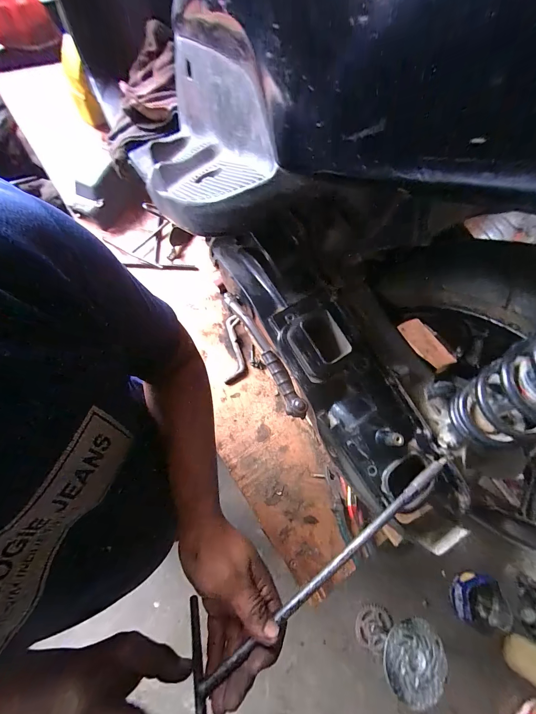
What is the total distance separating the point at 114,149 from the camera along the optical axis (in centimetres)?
48.1

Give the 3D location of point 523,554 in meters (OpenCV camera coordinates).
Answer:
(0.348, 0.269, 0.400)

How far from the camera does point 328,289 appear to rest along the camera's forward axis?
0.35 meters

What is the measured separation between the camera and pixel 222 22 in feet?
0.80

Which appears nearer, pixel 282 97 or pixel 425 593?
pixel 282 97

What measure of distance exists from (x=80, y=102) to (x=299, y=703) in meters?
2.00

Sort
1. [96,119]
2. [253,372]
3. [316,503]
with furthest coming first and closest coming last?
[96,119] → [253,372] → [316,503]

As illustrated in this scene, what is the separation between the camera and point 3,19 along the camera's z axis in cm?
95.4

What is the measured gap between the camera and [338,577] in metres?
0.53

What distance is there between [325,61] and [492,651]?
1852mm

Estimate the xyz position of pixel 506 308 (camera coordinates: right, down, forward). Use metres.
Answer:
(0.201, -0.041, 0.248)

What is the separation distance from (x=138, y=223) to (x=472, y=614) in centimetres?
176.7

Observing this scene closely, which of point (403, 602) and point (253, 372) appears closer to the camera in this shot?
point (253, 372)

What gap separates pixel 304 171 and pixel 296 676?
154.1 centimetres

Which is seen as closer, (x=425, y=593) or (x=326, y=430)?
(x=326, y=430)

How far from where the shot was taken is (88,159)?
2.874ft

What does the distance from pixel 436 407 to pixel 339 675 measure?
4.284 feet

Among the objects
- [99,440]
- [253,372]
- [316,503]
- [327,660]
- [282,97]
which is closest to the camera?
[282,97]

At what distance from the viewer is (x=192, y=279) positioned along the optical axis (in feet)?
2.36

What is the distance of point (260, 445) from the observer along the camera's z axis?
609mm

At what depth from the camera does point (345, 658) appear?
107.0 centimetres

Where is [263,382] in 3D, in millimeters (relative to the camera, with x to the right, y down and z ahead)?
(-11, 57, 655)
